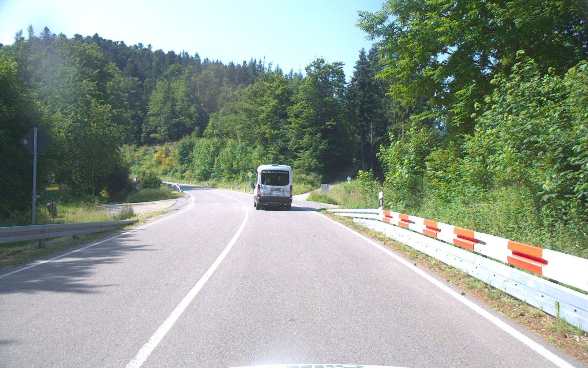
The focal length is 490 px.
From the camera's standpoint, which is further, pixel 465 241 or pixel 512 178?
pixel 512 178

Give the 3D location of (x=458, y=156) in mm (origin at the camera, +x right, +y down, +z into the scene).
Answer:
(5296, -761, 16406)

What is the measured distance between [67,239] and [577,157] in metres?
12.5

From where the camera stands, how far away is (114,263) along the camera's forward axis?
9.70 meters

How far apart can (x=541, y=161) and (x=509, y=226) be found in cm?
166

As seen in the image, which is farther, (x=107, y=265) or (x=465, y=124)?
(x=465, y=124)

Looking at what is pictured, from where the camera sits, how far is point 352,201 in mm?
28052

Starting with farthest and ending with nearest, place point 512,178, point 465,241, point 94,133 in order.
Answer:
1. point 94,133
2. point 512,178
3. point 465,241

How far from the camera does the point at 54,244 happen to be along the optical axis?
1253 cm

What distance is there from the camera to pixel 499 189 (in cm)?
1203

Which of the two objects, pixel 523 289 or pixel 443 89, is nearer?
pixel 523 289

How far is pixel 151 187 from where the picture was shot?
6265 cm

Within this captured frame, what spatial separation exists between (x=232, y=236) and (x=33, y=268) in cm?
569

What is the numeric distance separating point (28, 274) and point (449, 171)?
12657 mm

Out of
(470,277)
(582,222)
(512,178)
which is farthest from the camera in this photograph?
(512,178)

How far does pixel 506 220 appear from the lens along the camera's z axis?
32.2ft

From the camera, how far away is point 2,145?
22.5m

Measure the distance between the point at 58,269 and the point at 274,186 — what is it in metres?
18.1

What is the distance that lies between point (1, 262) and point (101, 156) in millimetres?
49411

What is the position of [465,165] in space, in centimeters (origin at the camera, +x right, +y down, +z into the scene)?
(507, -46, 1509)

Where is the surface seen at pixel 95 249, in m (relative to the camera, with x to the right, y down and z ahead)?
(-4.83, 1.56, 11.74)

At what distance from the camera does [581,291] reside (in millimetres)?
5323

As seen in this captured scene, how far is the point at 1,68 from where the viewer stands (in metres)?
24.2
